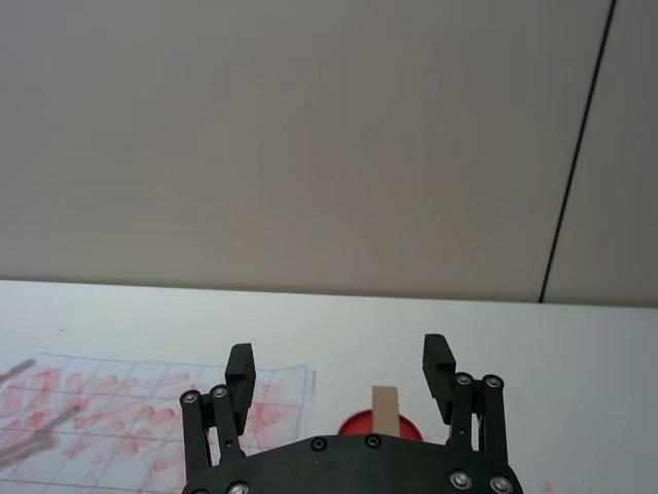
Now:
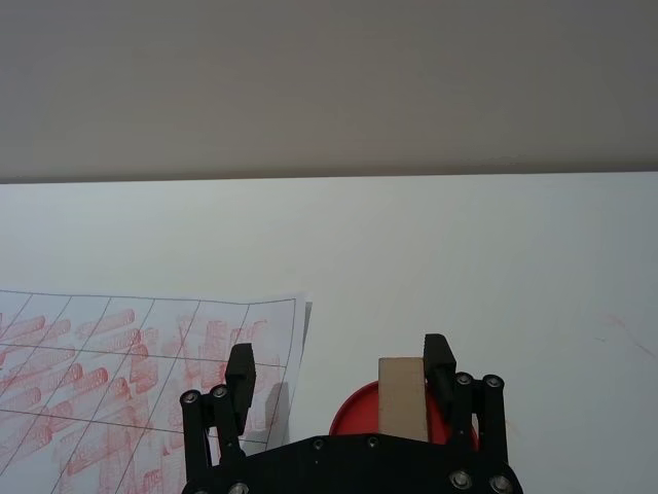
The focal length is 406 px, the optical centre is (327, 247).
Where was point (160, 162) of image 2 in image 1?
[200, 273]
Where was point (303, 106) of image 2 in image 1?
[311, 246]
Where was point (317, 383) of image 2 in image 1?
[322, 418]
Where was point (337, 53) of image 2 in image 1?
[337, 219]
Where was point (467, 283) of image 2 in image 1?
[413, 361]
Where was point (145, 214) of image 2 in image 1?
[189, 308]
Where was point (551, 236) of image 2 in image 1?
[462, 336]
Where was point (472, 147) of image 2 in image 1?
[414, 280]
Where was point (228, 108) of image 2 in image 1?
[261, 243]
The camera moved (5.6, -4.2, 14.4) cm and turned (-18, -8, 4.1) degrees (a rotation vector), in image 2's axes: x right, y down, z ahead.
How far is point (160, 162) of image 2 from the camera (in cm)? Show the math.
Same point in image 1: (200, 273)
Lens distortion: small
Without the rotation = (200, 273) rotated by (18, 8, -4.1) degrees = (255, 152)
Parallax in x = 255 - 160 = 95 px
Pixels from centre = 255 - 327 = -72 px
Depth = (focal length * move right - pixels from centre * move ahead) / parallax = (406 * 5.6 - (-72) * 14.4) / 95 = (2273.6 - (-1036.8)) / 95 = 3310.4 / 95 = 34.8 cm
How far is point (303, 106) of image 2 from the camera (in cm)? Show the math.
Same point in image 1: (311, 246)
Lens distortion: small
Without the rotation = (311, 246) rotated by (18, 8, -4.1) degrees = (364, 113)
Parallax in x = 364 - 303 = 61 px
Pixels from centre = 364 - 327 = 37 px
Depth = (focal length * move right - pixels from centre * move ahead) / parallax = (406 * 5.6 - 37 * 14.4) / 61 = (2273.6 - 532.8) / 61 = 1740.8 / 61 = 28.5 cm
